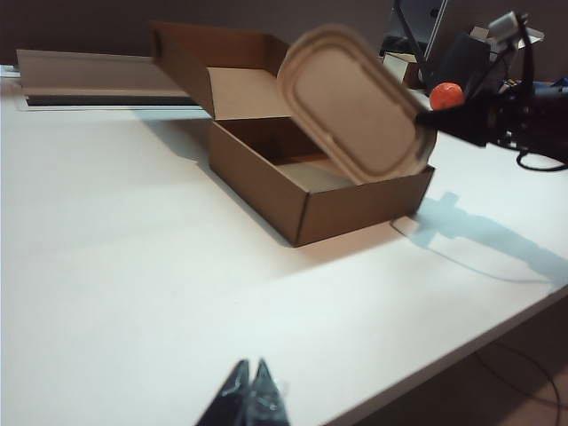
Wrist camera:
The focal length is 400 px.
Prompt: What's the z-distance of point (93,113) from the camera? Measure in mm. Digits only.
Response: 596

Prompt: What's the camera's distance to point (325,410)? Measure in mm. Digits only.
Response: 260

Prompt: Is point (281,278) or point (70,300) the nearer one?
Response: point (70,300)

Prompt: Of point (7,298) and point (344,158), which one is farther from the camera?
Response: point (344,158)

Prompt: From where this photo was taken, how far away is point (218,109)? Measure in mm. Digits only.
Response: 531

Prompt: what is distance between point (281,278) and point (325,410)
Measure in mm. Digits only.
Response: 125

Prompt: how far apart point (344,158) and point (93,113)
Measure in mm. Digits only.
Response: 383

